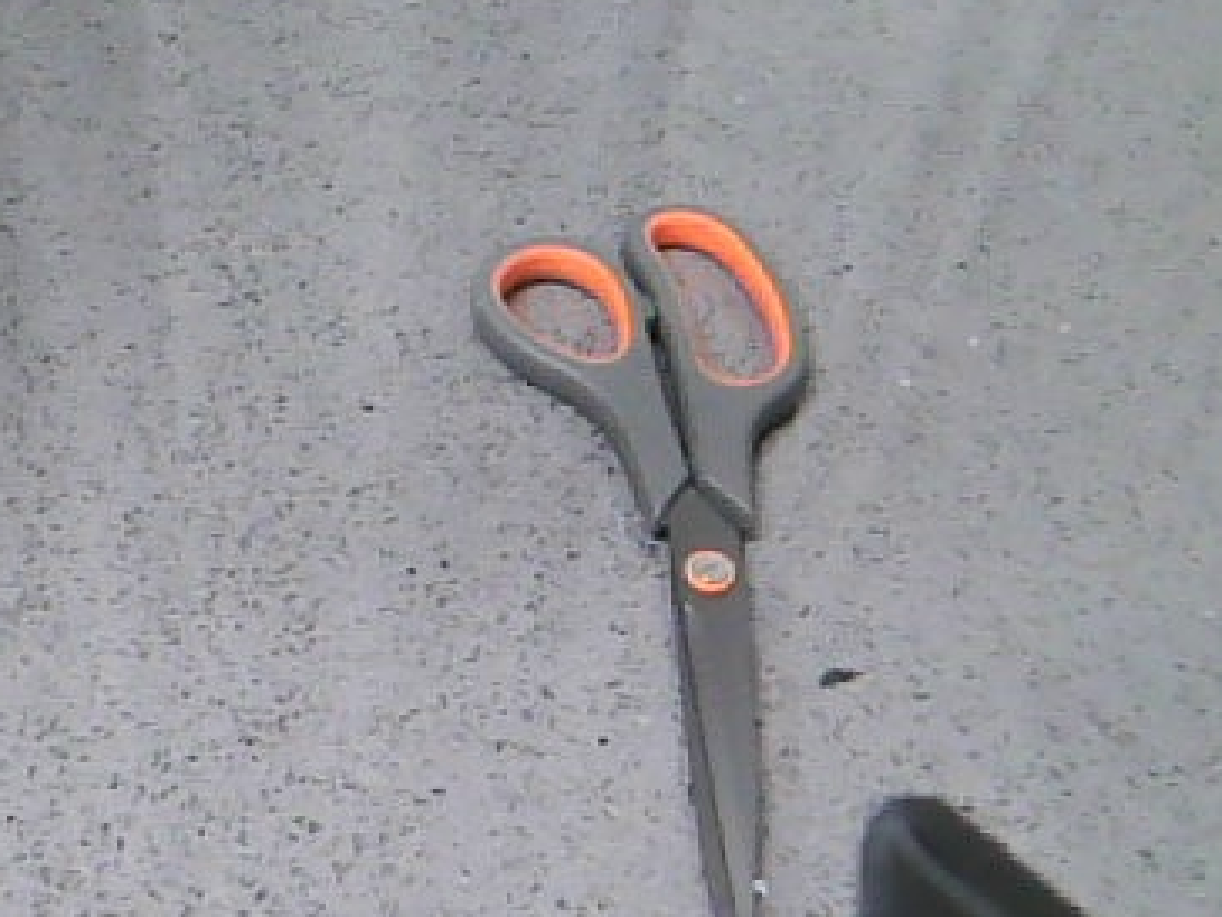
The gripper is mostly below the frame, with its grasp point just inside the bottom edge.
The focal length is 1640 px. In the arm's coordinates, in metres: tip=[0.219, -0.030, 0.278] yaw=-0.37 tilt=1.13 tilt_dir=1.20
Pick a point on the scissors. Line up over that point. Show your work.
Scissors: pixel (686, 418)
Spot straight below the gripper: below the image
Error right in the image ~ 0.064 m
Error up in the image ~ 0.207 m
Image right, in the arm's axes = (cos(yaw), sin(yaw)) = (cos(-0.37), sin(-0.37)) = (0.932, -0.362)
Image up, in the arm's axes = (-sin(yaw), cos(yaw)) = (0.362, 0.932)
Move = error right * image right + error up * image up = 0.064 * (0.932, -0.362) + 0.207 * (0.362, 0.932) = (0.135, 0.170) m
Goal = tip + move = (0.219, -0.030) + (0.135, 0.170) = (0.354, 0.140) m
Distance to move = sqrt(0.135**2 + 0.170**2) = 0.217 m
Lined up to begin with (within 0.02 m)? 0.217 >= 0.02, so no
